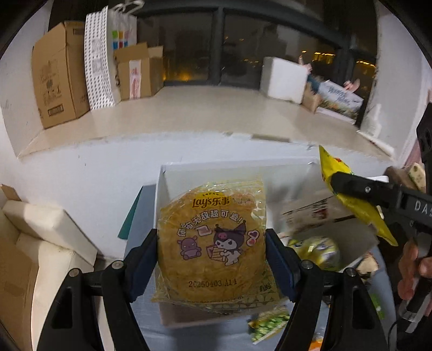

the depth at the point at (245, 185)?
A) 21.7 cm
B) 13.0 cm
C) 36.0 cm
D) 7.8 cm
B
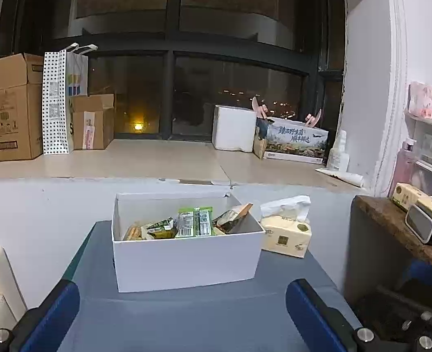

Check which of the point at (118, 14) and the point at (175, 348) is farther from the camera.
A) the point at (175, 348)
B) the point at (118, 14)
B
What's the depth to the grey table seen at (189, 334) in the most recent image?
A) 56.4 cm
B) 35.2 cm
B
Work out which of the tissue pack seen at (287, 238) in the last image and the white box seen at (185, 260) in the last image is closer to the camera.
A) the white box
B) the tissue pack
A
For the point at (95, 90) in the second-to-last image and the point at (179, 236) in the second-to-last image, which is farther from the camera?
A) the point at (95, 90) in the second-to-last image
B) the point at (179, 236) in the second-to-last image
A
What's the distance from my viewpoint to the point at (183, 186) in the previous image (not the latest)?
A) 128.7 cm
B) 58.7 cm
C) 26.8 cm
C
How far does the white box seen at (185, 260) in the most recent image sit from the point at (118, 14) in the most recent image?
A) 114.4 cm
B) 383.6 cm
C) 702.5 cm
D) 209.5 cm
A
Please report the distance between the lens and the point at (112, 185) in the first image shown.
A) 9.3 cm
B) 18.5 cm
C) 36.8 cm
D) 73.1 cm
C
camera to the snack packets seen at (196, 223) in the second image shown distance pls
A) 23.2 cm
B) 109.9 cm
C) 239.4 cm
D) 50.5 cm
D
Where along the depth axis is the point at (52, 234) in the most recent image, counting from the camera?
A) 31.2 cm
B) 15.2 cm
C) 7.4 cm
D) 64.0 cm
D
